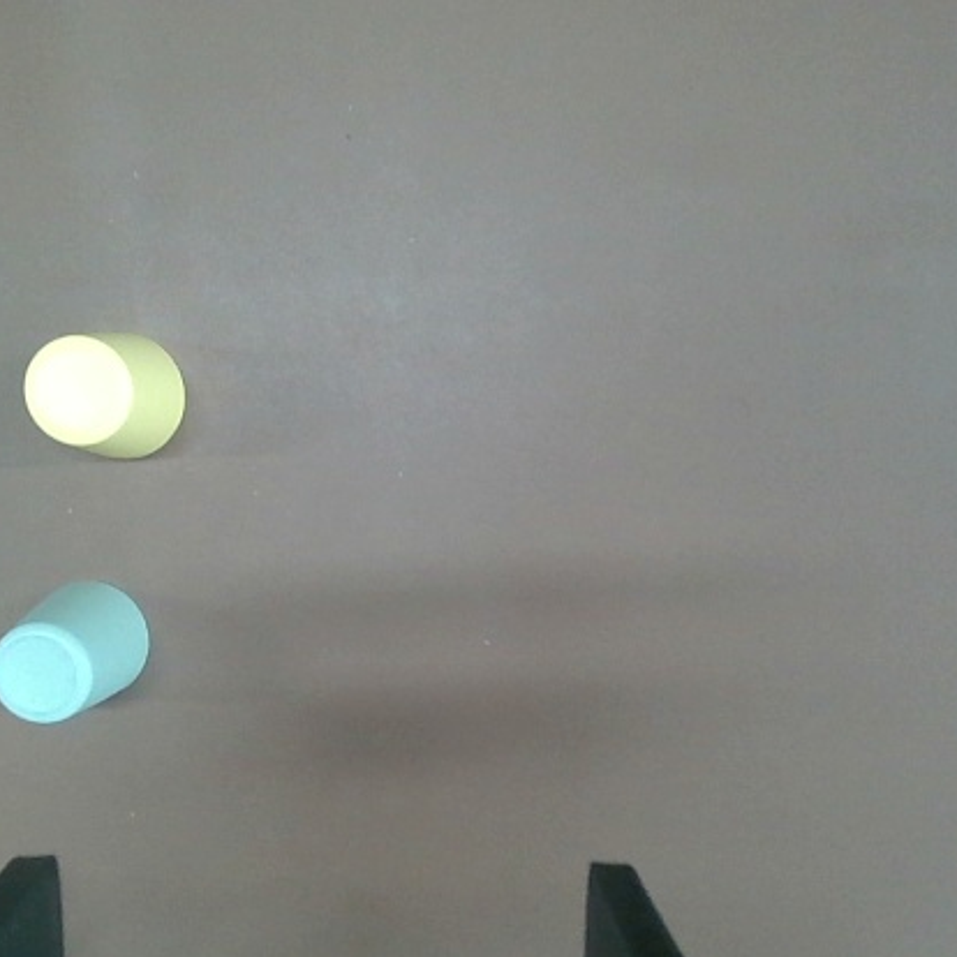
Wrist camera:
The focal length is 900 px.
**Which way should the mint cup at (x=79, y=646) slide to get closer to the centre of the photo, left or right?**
Right

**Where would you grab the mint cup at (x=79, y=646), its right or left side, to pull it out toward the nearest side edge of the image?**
Left

